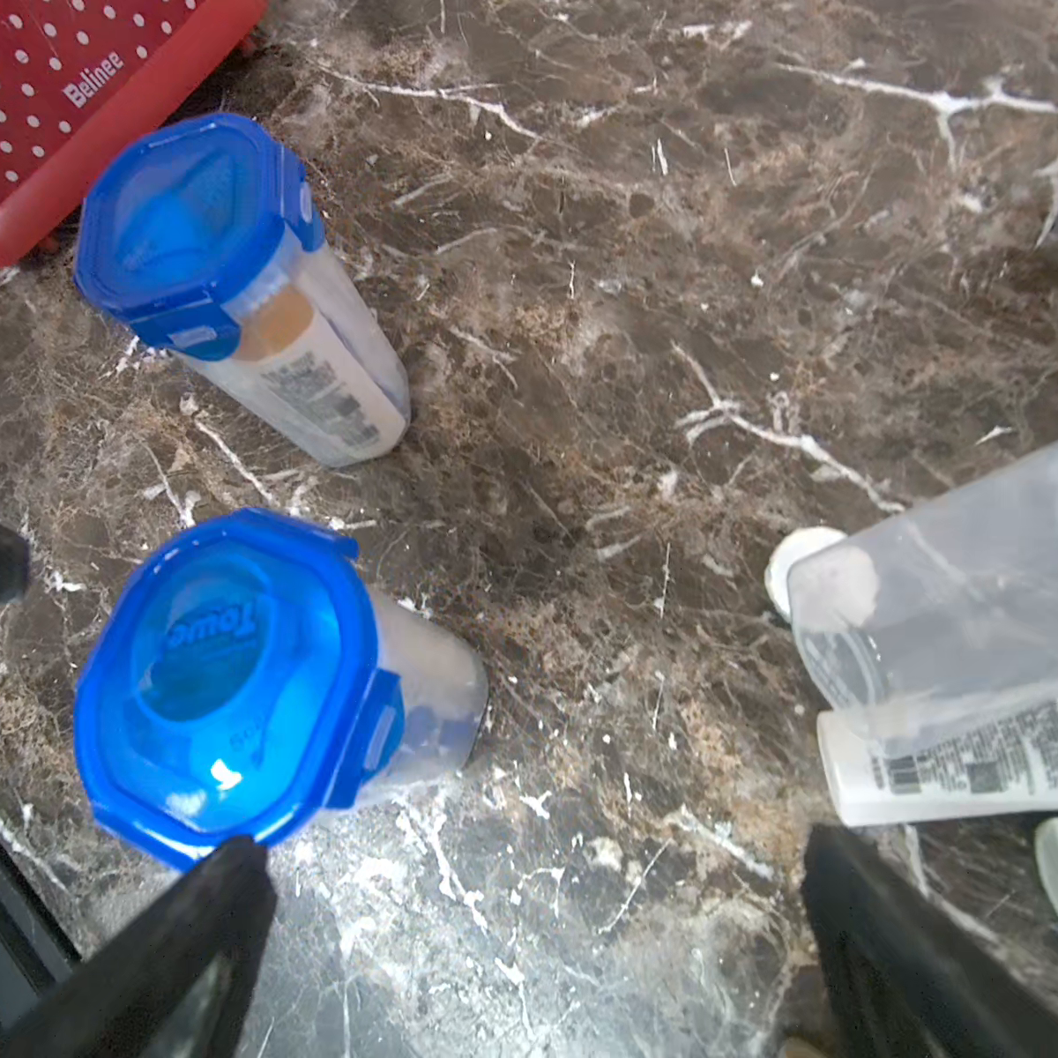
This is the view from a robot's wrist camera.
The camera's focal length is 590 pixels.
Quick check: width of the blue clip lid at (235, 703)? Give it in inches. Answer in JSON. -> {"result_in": 3.4}
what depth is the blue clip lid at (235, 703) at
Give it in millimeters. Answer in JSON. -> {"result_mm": 153}
